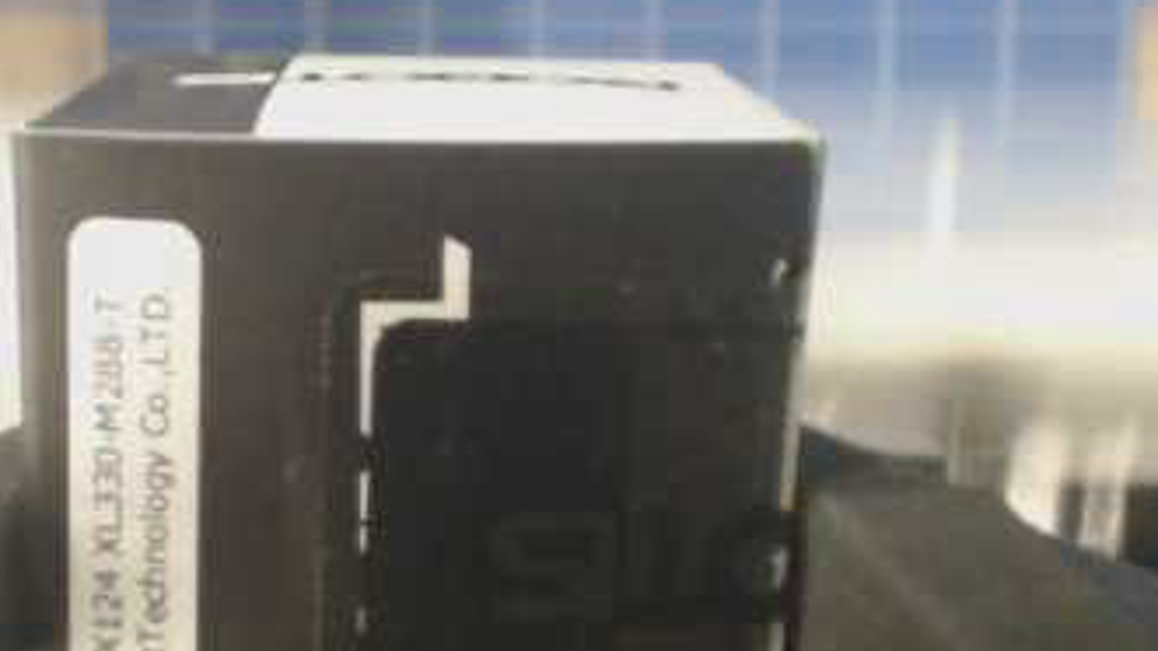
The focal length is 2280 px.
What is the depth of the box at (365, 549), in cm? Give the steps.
Physical span: about 4.4 cm
Edges: (33, 549), (785, 549)
Span in pixels = 785 - 33 = 752 px
Distance from the camera = focal length * physical span / span in pixels = 2280 * 4.4 / 752 = 13.3 cm
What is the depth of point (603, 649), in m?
0.132
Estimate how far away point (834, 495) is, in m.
0.128
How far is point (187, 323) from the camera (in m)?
0.130
